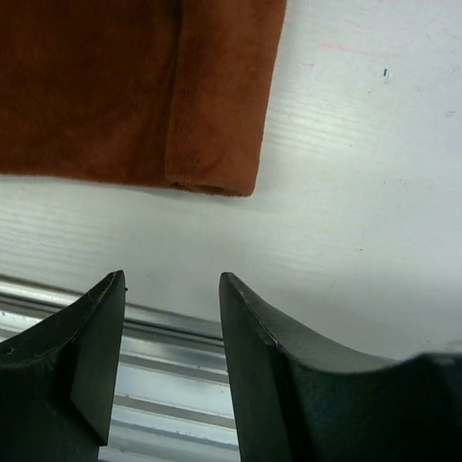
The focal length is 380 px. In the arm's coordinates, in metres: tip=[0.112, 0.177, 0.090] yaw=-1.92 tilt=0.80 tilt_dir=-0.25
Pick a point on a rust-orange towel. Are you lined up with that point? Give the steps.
Rust-orange towel: pixel (125, 91)
Where the gripper would land if it went straight down: (186, 254)
Offset right in the image ≈ -0.032 m
Offset up in the image ≈ 0.091 m
Image right, in the arm's axes = (cos(yaw), sin(yaw)) = (cos(-1.92), sin(-1.92)) = (-0.342, -0.940)
Image up, in the arm's axes = (-sin(yaw), cos(yaw)) = (0.940, -0.342)
Move = offset right × image right + offset up × image up = -0.032 × (-0.342, -0.940) + 0.091 × (0.940, -0.342) = (0.096, -0.001) m
Goal = tip + move = (0.112, 0.177) + (0.096, -0.001) = (0.208, 0.176) m
Length of the move = √(0.096² + (-0.001)²) = 0.096 m
Lined up (within 0.02 m)? 0.096 ≥ 0.02, so no
